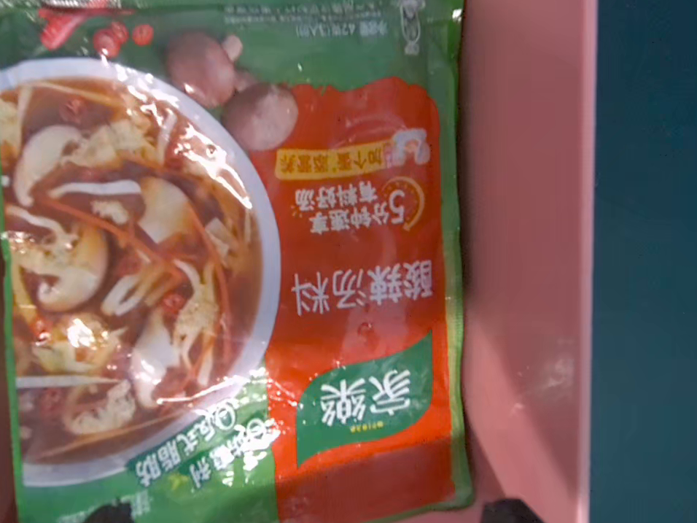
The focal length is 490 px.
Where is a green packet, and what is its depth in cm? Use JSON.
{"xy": [222, 117], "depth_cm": 14.2}
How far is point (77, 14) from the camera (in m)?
0.135
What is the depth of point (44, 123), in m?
0.132
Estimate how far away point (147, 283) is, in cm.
14.1
